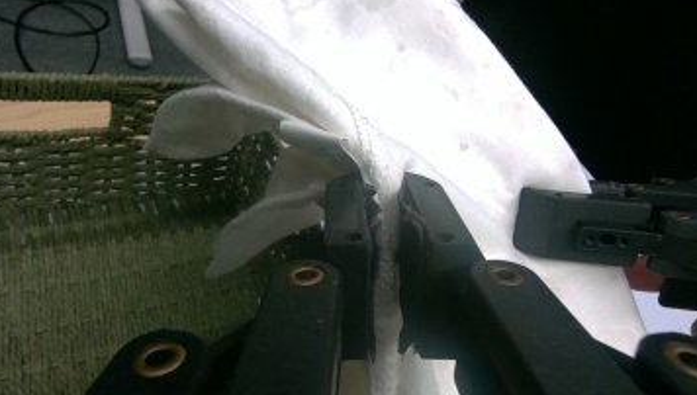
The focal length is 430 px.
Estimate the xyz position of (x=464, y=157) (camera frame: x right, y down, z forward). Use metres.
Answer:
(0.039, -0.014, 0.145)

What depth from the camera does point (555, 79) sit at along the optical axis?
1.282 m

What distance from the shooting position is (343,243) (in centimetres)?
7.9

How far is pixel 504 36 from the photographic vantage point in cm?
141.1

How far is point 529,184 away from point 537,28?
1.383 metres

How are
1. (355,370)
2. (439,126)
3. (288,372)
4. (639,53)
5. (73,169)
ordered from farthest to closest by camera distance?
1. (639,53)
2. (73,169)
3. (439,126)
4. (355,370)
5. (288,372)

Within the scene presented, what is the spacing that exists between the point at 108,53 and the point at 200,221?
126.2 centimetres

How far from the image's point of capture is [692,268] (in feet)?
0.432

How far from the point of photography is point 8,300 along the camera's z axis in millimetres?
255

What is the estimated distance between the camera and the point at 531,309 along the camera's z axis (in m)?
0.063

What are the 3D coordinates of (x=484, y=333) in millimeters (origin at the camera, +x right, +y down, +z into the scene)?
(20, 20, 63)

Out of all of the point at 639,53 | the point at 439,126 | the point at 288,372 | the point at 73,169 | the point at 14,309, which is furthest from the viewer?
the point at 639,53

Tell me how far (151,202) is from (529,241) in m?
0.285

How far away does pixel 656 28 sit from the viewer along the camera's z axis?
1.033m

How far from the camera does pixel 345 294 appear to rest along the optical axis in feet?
0.258

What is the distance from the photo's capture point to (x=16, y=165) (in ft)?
0.866

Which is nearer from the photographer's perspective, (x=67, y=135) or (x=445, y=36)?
(x=445, y=36)

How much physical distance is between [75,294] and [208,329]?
0.088 meters

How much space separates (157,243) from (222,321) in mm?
78

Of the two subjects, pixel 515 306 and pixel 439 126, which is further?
pixel 439 126

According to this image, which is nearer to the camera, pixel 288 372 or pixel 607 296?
pixel 288 372

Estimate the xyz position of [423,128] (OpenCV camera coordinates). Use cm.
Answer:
(2.5, -2.3, 14.4)

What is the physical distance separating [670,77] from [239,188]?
44.10 inches
